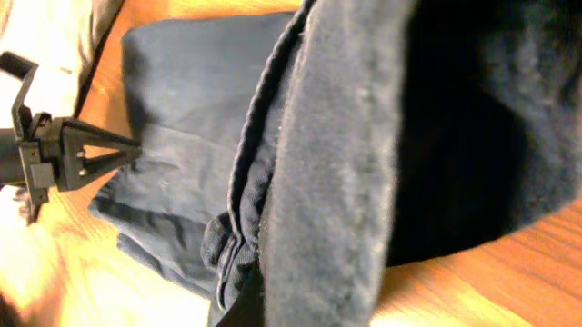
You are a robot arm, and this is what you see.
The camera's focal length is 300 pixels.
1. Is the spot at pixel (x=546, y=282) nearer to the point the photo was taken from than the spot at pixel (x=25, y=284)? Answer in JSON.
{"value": true}
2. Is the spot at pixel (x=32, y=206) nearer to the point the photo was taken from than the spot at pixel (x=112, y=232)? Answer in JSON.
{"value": false}
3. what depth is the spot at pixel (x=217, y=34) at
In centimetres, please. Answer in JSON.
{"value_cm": 31.0}
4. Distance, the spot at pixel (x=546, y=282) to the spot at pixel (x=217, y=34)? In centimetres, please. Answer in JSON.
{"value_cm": 34.3}
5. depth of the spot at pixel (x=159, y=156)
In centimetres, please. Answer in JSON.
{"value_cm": 34.4}
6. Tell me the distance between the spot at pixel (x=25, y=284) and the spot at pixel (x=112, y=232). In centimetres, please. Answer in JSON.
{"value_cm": 22.6}
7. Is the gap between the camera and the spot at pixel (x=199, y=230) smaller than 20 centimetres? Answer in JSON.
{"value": false}
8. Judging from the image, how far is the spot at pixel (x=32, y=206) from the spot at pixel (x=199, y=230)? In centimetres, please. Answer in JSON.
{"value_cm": 33.6}
